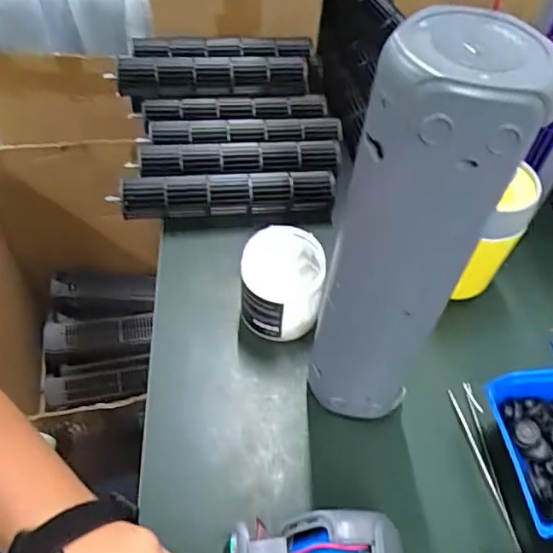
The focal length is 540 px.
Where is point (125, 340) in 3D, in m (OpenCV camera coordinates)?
(-0.335, 0.141, 1.196)

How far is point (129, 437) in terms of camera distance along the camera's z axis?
2.237 ft

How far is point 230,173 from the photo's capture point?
0.60 metres

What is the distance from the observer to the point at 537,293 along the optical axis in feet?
1.83

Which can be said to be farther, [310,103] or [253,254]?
[310,103]

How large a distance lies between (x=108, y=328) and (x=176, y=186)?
2.304 feet

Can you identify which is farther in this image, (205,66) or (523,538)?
(205,66)

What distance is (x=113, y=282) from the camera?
125.0 centimetres

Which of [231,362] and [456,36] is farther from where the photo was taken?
[231,362]

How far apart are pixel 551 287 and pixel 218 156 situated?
1.286ft

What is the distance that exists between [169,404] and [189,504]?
0.279 ft

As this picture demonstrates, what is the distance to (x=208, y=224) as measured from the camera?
60.4 cm

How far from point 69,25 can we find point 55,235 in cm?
50.9

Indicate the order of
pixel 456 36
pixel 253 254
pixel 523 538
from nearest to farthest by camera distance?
pixel 456 36, pixel 523 538, pixel 253 254

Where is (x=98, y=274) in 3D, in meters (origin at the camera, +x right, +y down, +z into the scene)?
(-0.413, -0.005, 1.256)

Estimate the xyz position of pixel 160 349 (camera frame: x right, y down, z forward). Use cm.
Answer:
(-10.9, 6.8, 50.6)

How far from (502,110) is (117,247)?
42.81 inches

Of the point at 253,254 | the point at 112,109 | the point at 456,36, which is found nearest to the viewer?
the point at 456,36

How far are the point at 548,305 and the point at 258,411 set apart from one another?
321 mm

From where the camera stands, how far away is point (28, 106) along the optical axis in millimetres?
1324

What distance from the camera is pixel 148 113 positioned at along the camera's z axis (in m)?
0.68

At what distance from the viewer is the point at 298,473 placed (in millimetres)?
434

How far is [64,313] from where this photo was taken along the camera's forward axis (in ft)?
4.00
